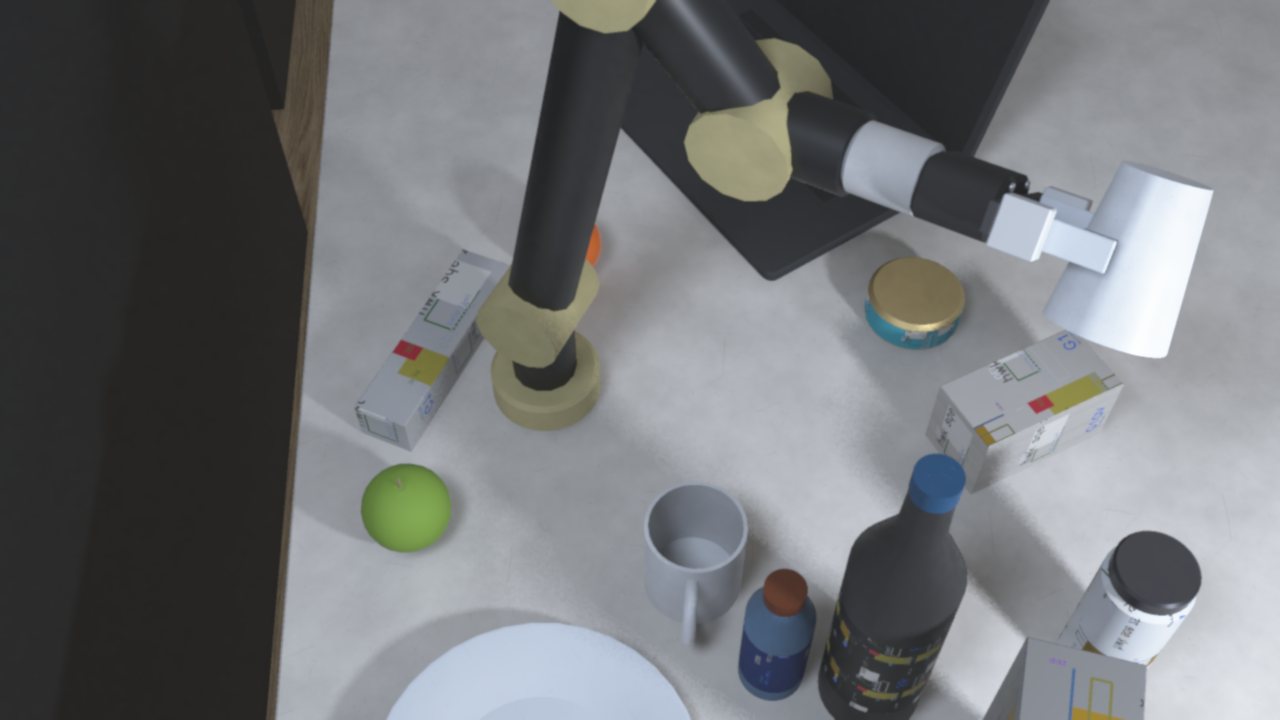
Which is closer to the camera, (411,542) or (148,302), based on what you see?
(411,542)

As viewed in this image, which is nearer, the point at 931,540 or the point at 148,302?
the point at 931,540

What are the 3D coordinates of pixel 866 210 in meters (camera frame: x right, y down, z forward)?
(0.215, -0.142, 1.276)

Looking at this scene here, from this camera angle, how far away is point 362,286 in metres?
1.24

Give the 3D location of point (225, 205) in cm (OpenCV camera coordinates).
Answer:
(-55.1, -20.5, 179.0)

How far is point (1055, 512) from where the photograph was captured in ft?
3.60

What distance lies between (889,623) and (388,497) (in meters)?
0.40

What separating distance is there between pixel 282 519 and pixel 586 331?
0.96 metres

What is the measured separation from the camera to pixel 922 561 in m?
0.81

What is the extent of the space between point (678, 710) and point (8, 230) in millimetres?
658

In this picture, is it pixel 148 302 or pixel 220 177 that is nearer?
pixel 148 302

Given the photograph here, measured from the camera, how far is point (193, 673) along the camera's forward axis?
1509 millimetres

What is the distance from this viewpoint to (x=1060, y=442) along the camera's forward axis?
1.11 m

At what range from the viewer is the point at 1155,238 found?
726 mm

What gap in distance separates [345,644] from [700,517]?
28.9cm

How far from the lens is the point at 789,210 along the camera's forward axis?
1277 millimetres

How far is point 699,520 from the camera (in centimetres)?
105.6
